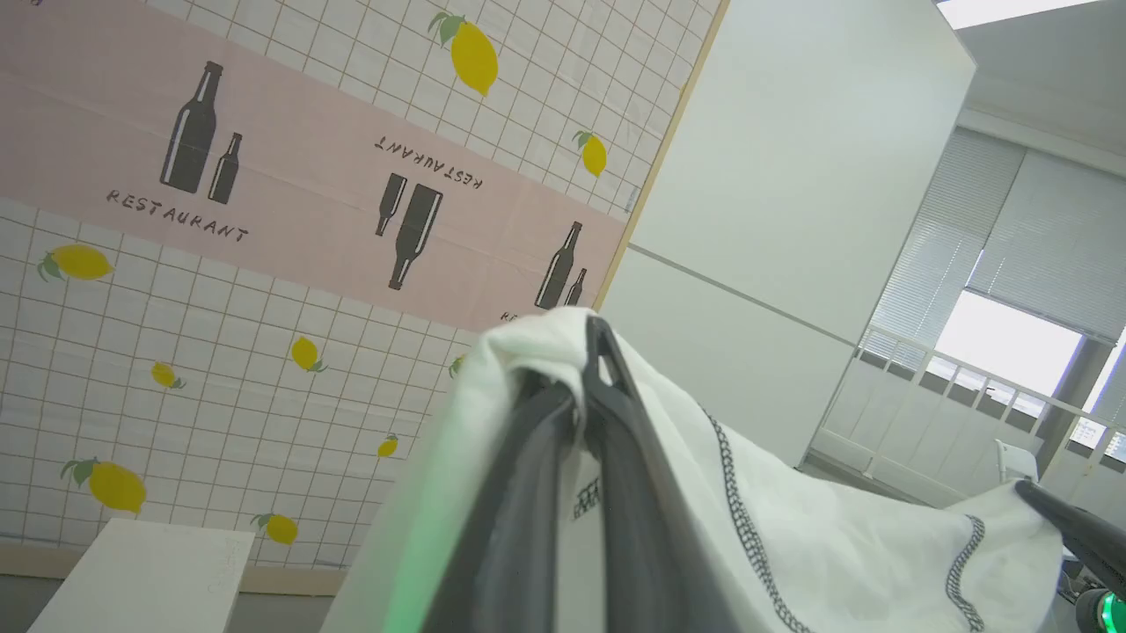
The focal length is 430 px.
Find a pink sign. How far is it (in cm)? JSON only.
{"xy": [178, 141], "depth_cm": 58.5}
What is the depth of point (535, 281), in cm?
83.1
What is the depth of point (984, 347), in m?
2.963
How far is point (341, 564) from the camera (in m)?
0.839
